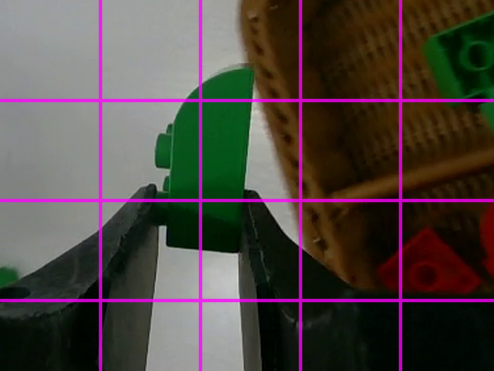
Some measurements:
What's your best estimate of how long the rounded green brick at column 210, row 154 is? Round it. ~5 centimetres
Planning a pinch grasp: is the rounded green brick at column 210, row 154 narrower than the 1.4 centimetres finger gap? no
